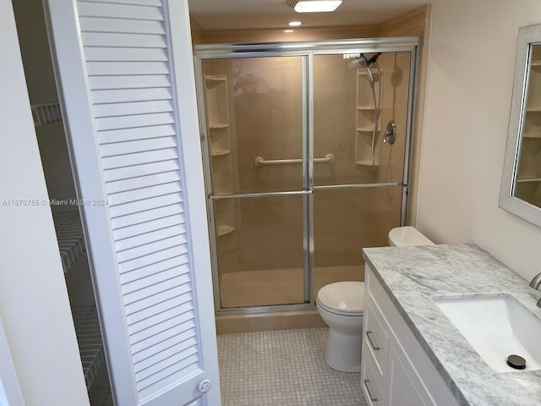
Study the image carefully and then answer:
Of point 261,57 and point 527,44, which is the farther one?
point 261,57

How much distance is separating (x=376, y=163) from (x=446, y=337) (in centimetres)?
194

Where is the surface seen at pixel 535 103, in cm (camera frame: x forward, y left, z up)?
(154, -103, 39)

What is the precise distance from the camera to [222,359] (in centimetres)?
255

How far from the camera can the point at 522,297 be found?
1.47 meters

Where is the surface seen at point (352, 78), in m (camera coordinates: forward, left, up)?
(2.91, -0.61, 0.92)

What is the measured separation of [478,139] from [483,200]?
300 mm

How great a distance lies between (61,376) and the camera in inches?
32.1

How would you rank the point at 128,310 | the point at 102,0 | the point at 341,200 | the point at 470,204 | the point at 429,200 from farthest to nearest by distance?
the point at 341,200 → the point at 429,200 → the point at 470,204 → the point at 128,310 → the point at 102,0

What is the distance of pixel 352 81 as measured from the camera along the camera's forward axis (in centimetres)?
293

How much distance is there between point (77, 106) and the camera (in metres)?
0.90

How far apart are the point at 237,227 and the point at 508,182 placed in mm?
1968

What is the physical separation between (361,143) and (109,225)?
246 centimetres

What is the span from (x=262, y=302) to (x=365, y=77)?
1835 mm

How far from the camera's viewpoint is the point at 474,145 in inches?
77.0

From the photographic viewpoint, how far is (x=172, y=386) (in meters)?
1.22

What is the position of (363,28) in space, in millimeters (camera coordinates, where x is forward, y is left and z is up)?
(3160, -747, 1396)

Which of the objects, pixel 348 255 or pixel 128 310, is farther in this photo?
pixel 348 255

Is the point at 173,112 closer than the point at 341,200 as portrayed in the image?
Yes

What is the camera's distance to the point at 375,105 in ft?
9.77

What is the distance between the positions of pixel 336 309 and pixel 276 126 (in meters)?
1.44

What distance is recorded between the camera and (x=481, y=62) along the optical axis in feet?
6.12

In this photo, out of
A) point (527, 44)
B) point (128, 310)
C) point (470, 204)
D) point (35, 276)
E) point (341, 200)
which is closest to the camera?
point (35, 276)
